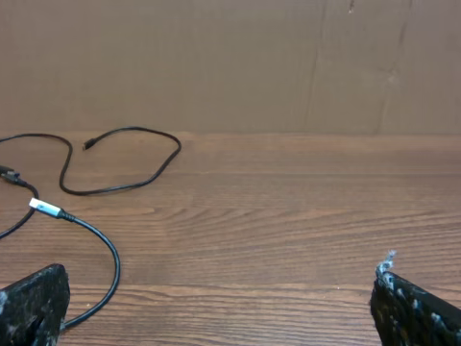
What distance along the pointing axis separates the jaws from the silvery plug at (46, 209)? Roughly 0.190 metres ahead of the tips.
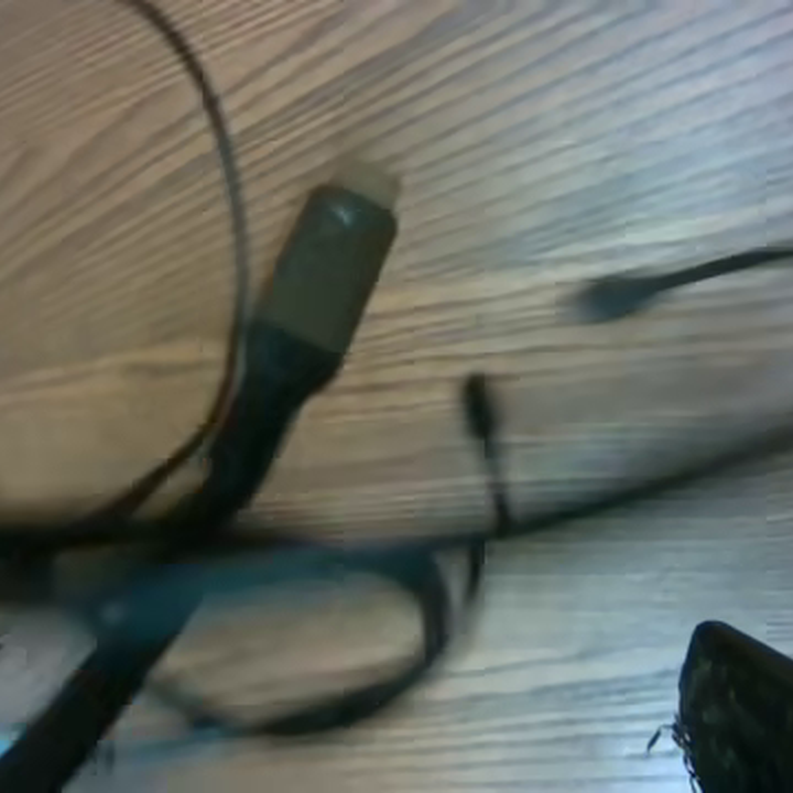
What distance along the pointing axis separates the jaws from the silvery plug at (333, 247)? Roughly 0.238 metres ahead of the tips.
